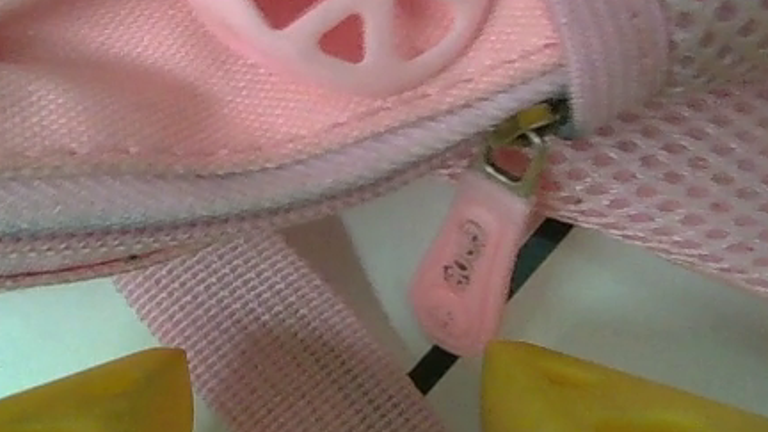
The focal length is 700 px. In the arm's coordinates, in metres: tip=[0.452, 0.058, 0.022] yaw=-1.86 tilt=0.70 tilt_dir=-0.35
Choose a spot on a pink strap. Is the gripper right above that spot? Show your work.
Pink strap: pixel (256, 331)
Going straight down, the gripper lands at: (330, 375)
Error right in the image: about -0.011 m
Error up in the image: about 0.006 m
Image right, in the arm's axes = (cos(yaw), sin(yaw)) = (cos(-1.86), sin(-1.86)) = (-0.285, -0.958)
Image up, in the arm's axes = (-sin(yaw), cos(yaw)) = (0.958, -0.285)
Move = error right * image right + error up * image up = -0.011 * (-0.285, -0.958) + 0.006 * (0.958, -0.285) = (0.009, 0.009) m
Goal = tip + move = (0.452, 0.058) + (0.009, 0.009) = (0.461, 0.067) m
Length of the move = sqrt(0.009^2 + 0.009^2) = 0.013 m
Lined up (within 0.02 m)? 0.013 < 0.02, so yes
